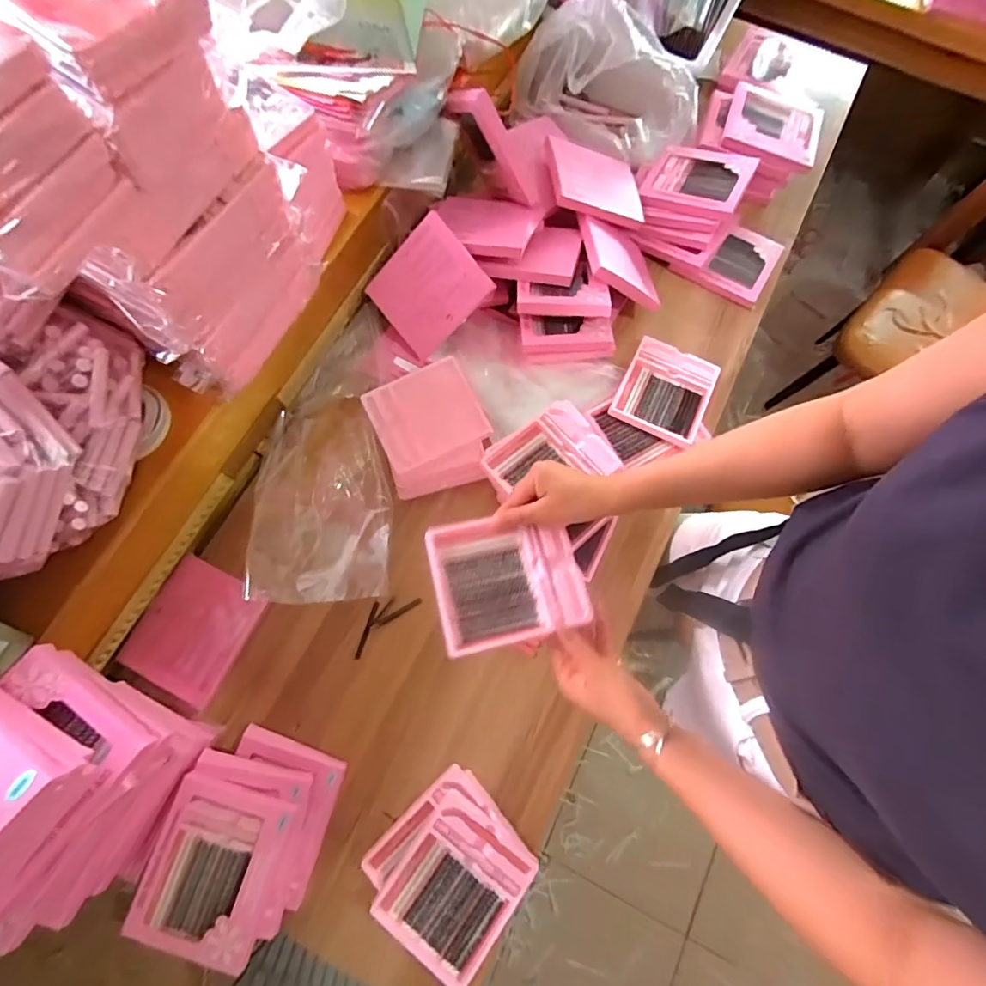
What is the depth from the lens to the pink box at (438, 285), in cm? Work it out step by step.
Edge pixels: (466, 249), (391, 326)
Physical size across the line of sight ≈ 16.5 cm
Size in pixels = √((466 − 391)² + (326 − 249)²) = 107 px
Focal length ≈ 480 px
Depth = focal length × physical size ÷ size in pixels = 480 × 16.5 ÷ 107 = 74.0 cm
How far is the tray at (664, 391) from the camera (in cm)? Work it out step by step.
Edge pixels: (624, 374), (705, 411)
Physical size across the line of sight ≈ 14.2 cm
Size in pixels = √((705 − 624)² + (411 − 374)²) = 89 px
Depth = focal length × physical size ÷ size in pixels = 480 × 14.2 ÷ 89 = 76.6 cm
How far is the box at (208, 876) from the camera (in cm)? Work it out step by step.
Edge pixels: (262, 763), (186, 960)
Physical size across the line of sight ≈ 23.7 cm
Size in pixels = √((262 − 186)² + (960 − 763)²) = 211 px
Depth = focal length × physical size ÷ size in pixels = 480 × 23.7 ÷ 211 = 53.9 cm
